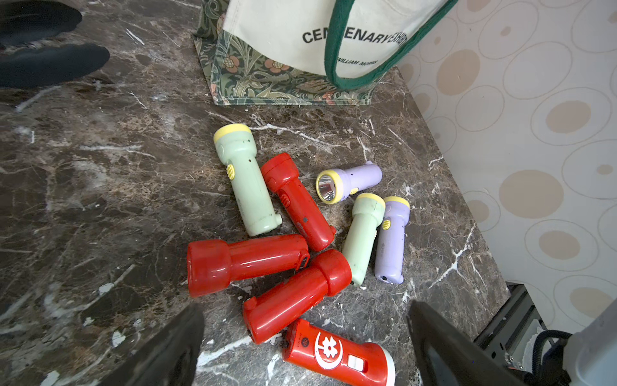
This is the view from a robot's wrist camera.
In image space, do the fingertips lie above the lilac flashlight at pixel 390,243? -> No
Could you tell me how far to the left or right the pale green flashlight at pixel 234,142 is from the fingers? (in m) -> Left 0.078 m
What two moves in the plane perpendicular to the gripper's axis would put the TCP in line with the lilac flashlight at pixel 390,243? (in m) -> Right 0.124 m, down 0.114 m
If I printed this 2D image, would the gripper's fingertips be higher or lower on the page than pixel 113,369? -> Higher
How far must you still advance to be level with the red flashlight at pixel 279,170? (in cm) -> 17.9 cm
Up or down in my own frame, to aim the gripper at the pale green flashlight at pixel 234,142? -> Up
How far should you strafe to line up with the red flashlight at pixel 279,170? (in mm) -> Left 31 mm
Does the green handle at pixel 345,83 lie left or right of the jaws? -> Right
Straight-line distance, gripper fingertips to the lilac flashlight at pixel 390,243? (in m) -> 0.251 m
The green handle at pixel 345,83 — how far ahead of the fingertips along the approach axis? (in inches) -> 10.0 in
